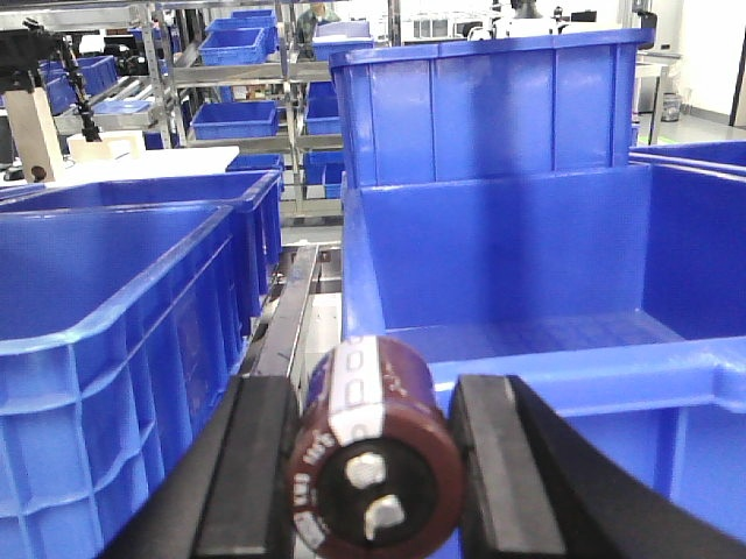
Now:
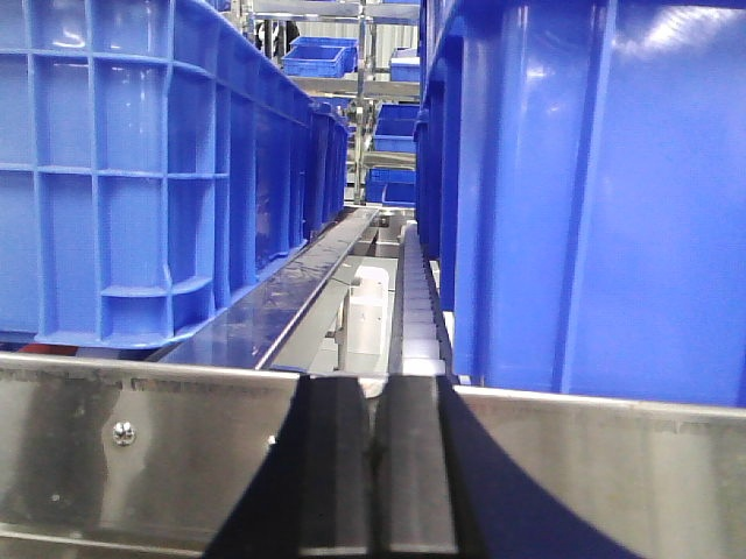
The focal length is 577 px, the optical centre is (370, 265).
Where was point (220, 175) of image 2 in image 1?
[146, 432]
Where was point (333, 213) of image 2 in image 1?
[272, 270]
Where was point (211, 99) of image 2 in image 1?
[126, 379]
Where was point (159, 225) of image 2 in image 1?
[92, 533]
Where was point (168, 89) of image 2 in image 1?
[80, 420]
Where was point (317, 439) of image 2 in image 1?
on the gripper
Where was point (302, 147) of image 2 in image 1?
[229, 260]
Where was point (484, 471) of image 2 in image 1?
on the gripper
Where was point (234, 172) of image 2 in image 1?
[161, 395]
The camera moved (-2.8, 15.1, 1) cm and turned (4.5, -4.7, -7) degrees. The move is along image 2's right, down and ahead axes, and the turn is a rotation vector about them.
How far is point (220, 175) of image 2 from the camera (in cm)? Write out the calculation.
Match in image 1: (146, 432)
Lens distortion: small
Corrected for the turn = (146, 432) rotated by (-4.5, 4.7, 7) degrees = (173, 451)
Parallax in y = 451 - 175 = 276 px
Pixels from centre = 451 - 265 = 186 px
Depth = (focal length * move down - pixels from centre * move ahead) / parallax = (577 * 15.1 - 186 * 1) / 276 = (8712.7 - 186) / 276 = 8526.7 / 276 = 30.9 cm
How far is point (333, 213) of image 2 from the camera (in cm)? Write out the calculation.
Match in image 1: (272, 270)
Lens distortion: small
Corrected for the turn = (272, 270) rotated by (-4.5, 4.7, 7) degrees = (317, 306)
Parallax in y = 306 - 213 = 93 px
Pixels from centre = 306 - 265 = 41 px
Depth = (focal length * move down - pixels from centre * move ahead) / parallax = (577 * 15.1 - 41 * 1) / 93 = (8712.7 - 41) / 93 = 8671.7 / 93 = 93.2 cm
